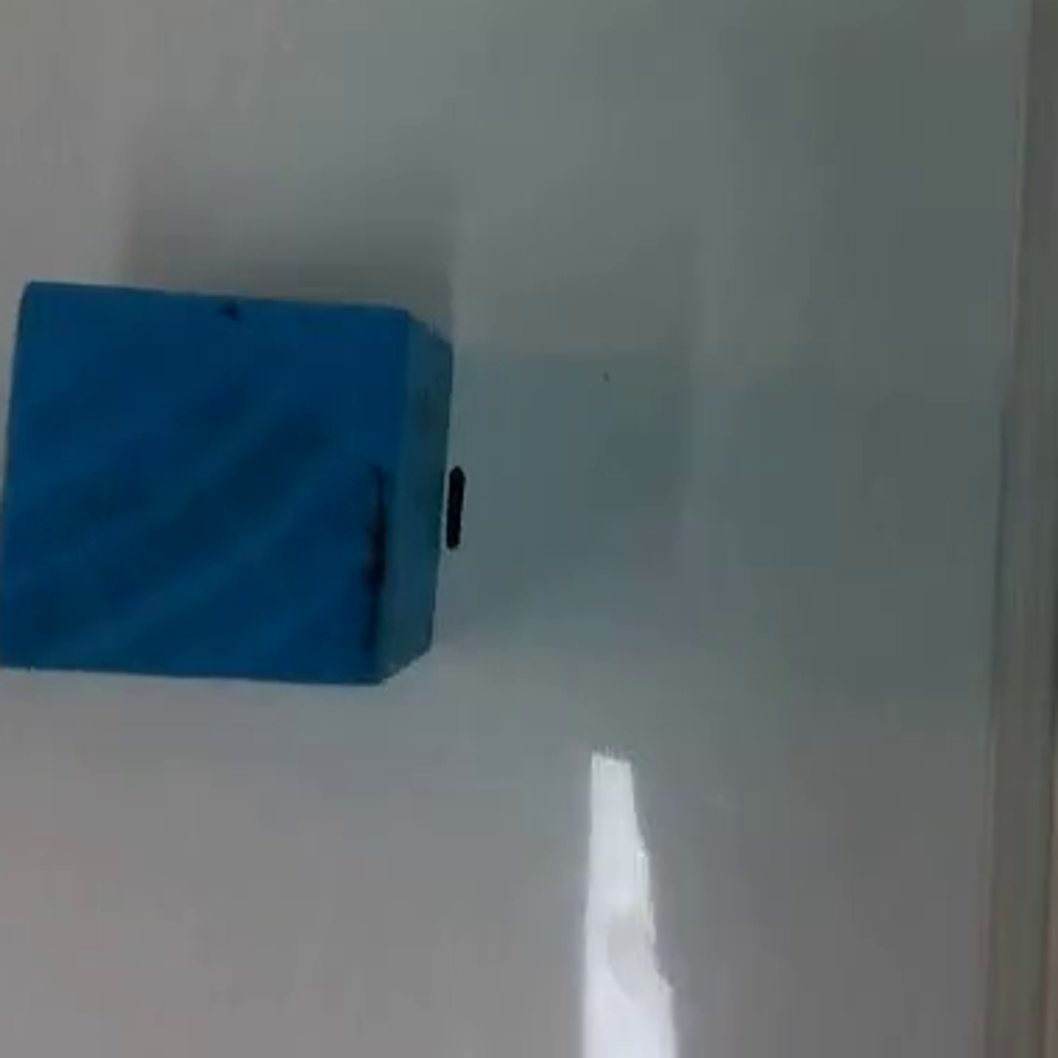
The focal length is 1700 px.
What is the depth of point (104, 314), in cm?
22.0
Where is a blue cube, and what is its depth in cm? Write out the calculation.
Pixel: (227, 464)
Edges: (209, 675), (236, 299)
Size in pixels = √((236 - 209)² + (675 - 299)²) = 377 px
Real size ≈ 4.9 cm
Distance = focal length · real size / size in pixels = 1700 · 4.9 / 377 = 22.1 cm
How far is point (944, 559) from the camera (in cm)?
27.1
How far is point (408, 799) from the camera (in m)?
0.267
